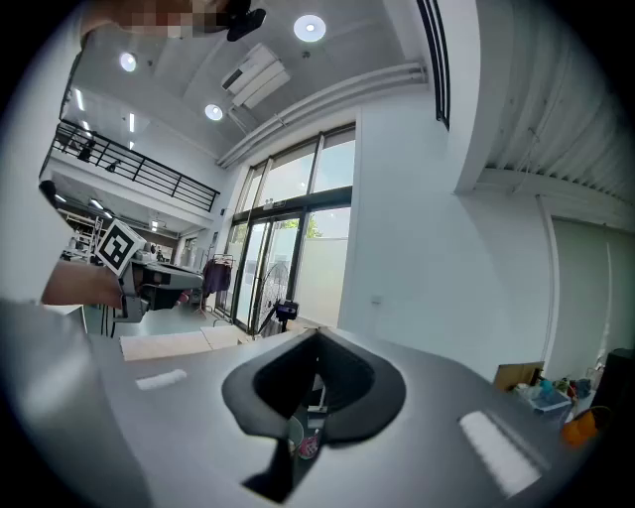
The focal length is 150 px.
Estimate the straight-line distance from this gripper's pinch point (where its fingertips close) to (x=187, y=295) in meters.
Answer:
0.30

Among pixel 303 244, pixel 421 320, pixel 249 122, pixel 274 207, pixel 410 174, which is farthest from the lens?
pixel 249 122

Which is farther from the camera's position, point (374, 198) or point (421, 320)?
point (374, 198)

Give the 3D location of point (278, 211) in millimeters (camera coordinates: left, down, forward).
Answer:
(693, -800, 2665)

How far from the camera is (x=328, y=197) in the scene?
6.879ft

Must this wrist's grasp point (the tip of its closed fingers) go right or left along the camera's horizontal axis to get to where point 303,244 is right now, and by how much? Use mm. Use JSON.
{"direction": "left", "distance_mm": 190}

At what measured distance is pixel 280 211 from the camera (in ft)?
8.66

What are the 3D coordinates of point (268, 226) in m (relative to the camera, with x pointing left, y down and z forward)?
(0.912, -0.548, 2.784)

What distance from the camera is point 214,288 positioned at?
2.76m

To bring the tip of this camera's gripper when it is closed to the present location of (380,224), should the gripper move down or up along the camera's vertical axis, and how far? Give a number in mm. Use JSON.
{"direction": "up", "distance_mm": 365}

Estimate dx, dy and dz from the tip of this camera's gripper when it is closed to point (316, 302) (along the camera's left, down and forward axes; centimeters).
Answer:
(-0.6, 58.1, 188.0)

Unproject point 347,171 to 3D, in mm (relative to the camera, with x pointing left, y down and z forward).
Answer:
(-488, -1297, 2117)

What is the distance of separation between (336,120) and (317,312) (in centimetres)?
338.8

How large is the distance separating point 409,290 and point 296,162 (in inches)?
120.72

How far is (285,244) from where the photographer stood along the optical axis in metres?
2.50

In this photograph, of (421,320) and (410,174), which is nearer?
(421,320)

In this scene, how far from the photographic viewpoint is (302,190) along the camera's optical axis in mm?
2532

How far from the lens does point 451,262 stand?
1040 mm

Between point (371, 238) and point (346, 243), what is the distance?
0.48m

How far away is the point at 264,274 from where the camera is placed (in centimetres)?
261.7

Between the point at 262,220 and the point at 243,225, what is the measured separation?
703 mm

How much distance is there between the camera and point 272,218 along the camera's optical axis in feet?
9.03

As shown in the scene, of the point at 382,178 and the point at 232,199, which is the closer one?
the point at 382,178

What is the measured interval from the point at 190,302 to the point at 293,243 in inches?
125.16

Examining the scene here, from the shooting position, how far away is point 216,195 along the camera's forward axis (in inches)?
157.73

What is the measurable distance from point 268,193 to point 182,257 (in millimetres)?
3497

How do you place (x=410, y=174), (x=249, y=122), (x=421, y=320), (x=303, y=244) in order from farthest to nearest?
(x=249, y=122), (x=303, y=244), (x=410, y=174), (x=421, y=320)
